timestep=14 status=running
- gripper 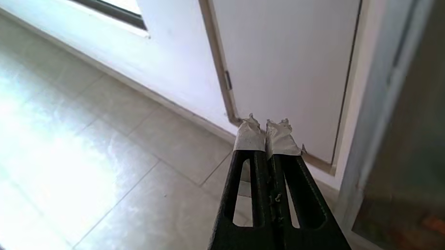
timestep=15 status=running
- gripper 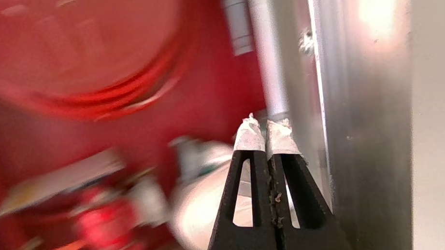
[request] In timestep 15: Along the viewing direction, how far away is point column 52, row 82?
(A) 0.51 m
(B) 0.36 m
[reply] A
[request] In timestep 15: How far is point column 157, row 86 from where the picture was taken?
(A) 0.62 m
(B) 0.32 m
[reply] A
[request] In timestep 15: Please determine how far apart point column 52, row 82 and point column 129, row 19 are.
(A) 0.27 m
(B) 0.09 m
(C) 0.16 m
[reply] C
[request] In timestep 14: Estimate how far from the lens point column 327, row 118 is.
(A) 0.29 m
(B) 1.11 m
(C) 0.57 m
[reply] B
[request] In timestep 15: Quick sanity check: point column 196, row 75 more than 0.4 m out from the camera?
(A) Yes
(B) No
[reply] A
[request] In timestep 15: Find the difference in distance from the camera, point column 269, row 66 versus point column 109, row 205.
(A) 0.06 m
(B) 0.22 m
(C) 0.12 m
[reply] C
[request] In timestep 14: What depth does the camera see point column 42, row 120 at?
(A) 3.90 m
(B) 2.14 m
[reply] B
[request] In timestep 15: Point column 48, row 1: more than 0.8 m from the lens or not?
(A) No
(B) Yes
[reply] A
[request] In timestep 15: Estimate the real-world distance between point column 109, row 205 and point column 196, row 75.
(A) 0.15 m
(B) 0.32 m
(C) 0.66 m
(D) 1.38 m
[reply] B
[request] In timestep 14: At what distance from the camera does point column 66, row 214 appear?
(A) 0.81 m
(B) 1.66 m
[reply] B
